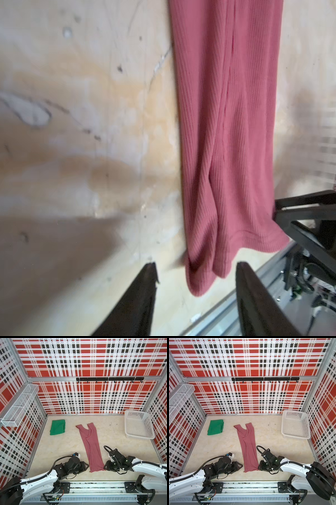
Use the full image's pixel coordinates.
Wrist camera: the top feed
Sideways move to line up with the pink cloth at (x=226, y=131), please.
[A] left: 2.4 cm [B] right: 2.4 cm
[B]
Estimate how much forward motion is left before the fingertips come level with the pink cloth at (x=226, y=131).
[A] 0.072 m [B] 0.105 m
[A]
